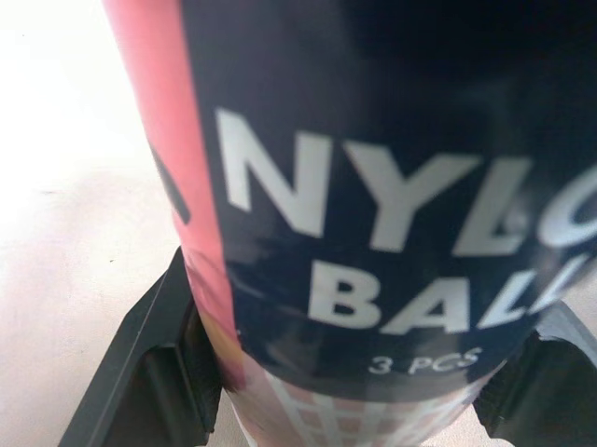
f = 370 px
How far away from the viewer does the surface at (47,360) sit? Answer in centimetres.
about 9.9 cm

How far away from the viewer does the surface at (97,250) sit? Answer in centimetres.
about 11.8 cm

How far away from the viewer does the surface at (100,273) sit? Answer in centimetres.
about 11.4 cm

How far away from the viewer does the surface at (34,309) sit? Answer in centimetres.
about 10.5 cm

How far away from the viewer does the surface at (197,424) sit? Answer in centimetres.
about 6.4 cm

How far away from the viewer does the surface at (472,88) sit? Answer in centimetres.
about 3.5 cm

